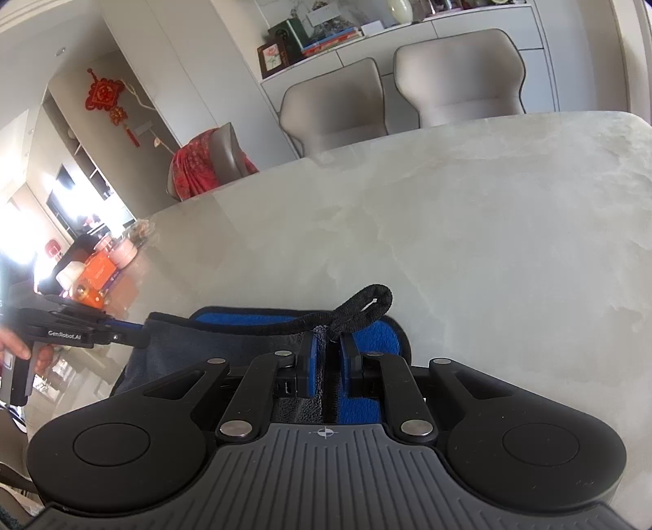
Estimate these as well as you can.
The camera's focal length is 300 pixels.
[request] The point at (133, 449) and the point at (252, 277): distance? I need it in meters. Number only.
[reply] 0.348
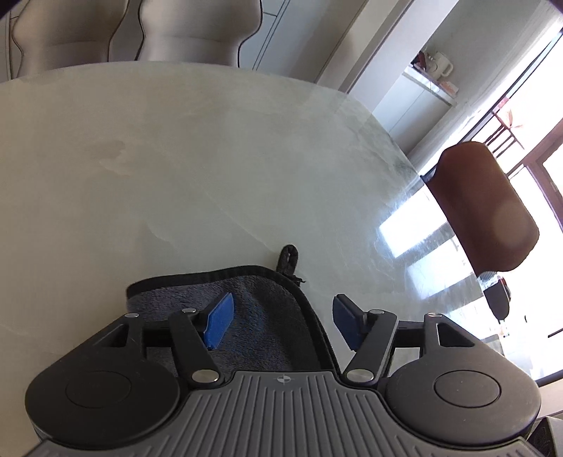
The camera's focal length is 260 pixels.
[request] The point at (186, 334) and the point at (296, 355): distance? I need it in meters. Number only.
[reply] 0.144
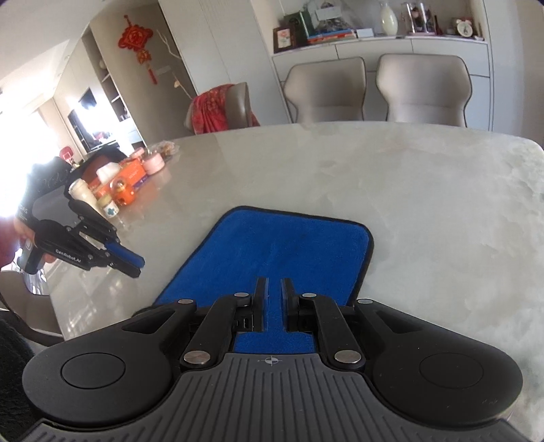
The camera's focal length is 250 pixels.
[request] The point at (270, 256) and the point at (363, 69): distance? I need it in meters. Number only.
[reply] 1.032
